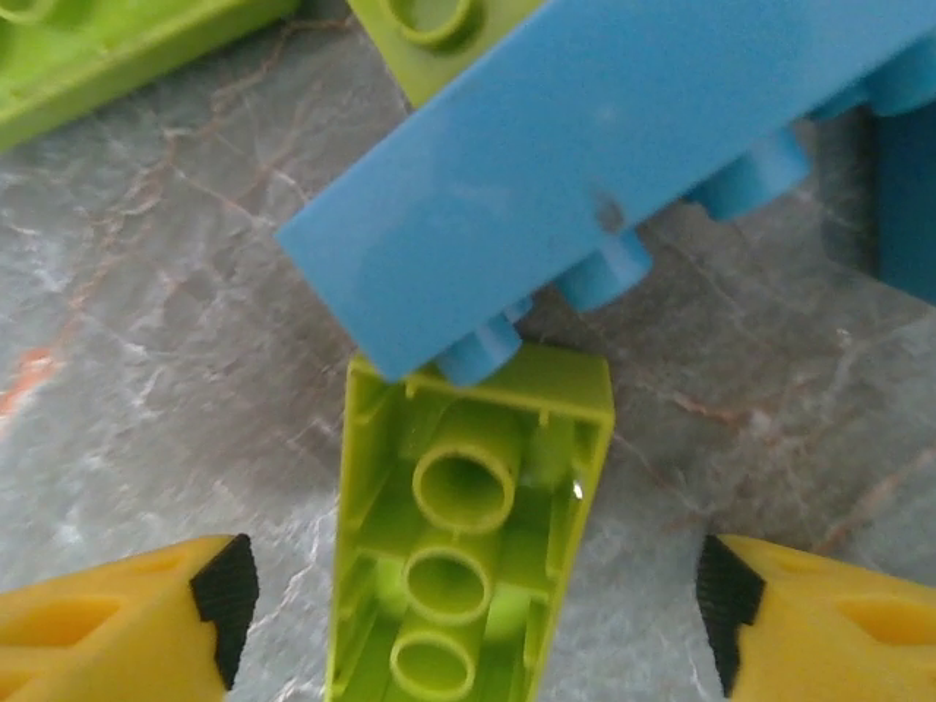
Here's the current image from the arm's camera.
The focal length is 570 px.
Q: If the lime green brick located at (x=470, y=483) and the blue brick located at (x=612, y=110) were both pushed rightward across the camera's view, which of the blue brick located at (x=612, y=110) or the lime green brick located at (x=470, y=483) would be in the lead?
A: the blue brick
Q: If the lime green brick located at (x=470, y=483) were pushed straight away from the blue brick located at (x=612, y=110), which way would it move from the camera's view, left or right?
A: left
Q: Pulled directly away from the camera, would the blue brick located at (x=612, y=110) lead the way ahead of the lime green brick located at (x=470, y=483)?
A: no
